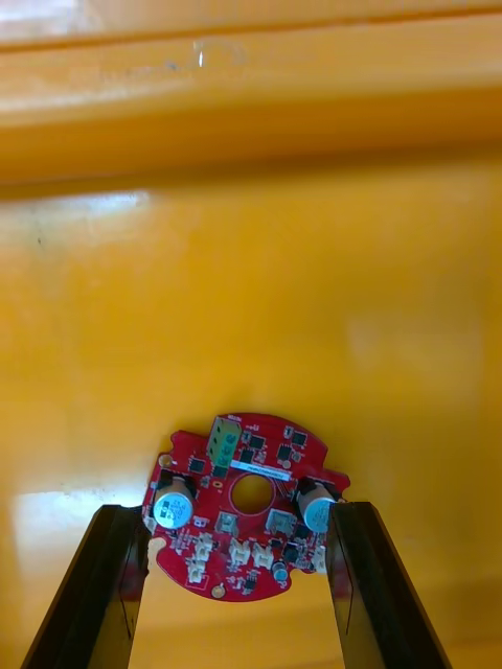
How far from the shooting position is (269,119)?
107 mm

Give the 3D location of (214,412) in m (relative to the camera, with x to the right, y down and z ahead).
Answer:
(-0.011, 0.038, 0.179)

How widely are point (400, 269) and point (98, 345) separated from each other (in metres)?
0.127

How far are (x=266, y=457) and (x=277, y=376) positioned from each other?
0.036 meters

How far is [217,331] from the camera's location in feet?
0.556

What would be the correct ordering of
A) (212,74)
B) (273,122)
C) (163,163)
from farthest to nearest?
(163,163) > (273,122) > (212,74)

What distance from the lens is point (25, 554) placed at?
0.190 metres

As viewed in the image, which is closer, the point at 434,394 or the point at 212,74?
the point at 212,74

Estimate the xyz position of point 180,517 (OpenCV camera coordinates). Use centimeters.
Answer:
(-2.4, 7.8, 16.5)

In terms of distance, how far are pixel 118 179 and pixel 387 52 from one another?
0.099 m

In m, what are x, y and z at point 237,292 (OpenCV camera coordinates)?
(-0.001, -0.013, 0.166)

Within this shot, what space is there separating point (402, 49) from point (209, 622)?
250mm

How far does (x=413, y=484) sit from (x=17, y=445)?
7.19 inches

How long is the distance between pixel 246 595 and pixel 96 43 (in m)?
0.215

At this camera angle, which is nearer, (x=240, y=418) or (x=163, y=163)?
(x=163, y=163)

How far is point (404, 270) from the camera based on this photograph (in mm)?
169

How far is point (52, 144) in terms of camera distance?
0.108m

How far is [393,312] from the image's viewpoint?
0.174 m

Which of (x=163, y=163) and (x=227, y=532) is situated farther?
(x=227, y=532)

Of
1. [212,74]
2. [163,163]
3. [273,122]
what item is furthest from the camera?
[163,163]

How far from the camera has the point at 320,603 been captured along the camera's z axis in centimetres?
21.1

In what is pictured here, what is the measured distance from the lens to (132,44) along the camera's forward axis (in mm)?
87

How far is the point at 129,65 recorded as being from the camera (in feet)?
0.287
